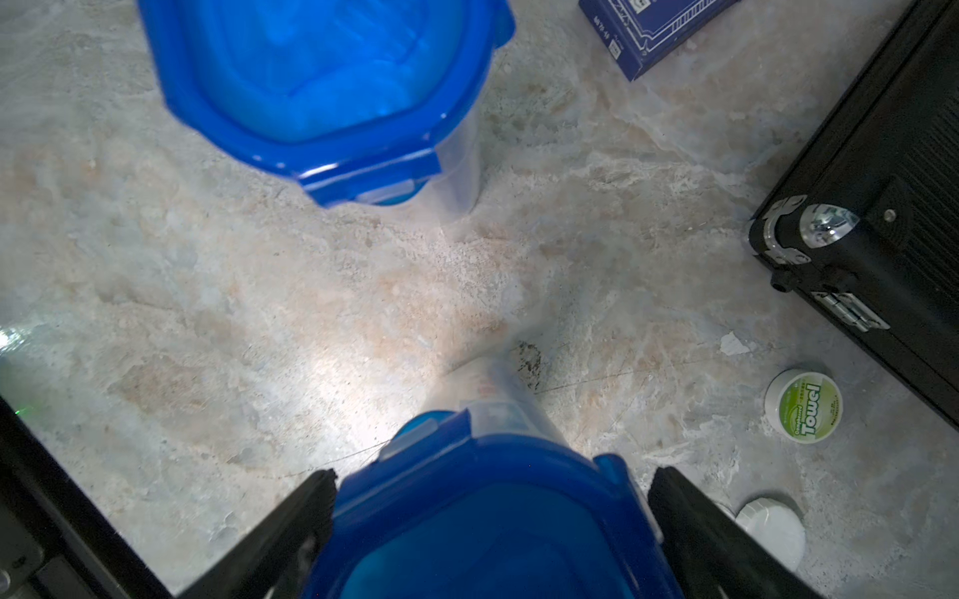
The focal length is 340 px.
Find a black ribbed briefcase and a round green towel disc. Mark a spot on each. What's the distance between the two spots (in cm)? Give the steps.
Black ribbed briefcase: at (882, 208), depth ≈ 16.1 cm
Round green towel disc: at (802, 405), depth ≈ 22.6 cm
Difference across the image ≈ 11.0 cm
Depth difference = 22.6 - 16.1 = 6.5 cm
Distance = sqrt(difference across the image^2 + depth difference^2) = sqrt(11.0^2 + 6.5^2) = 12.8 cm
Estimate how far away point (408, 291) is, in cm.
22.6
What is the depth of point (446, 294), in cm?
22.6
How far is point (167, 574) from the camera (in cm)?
22.9
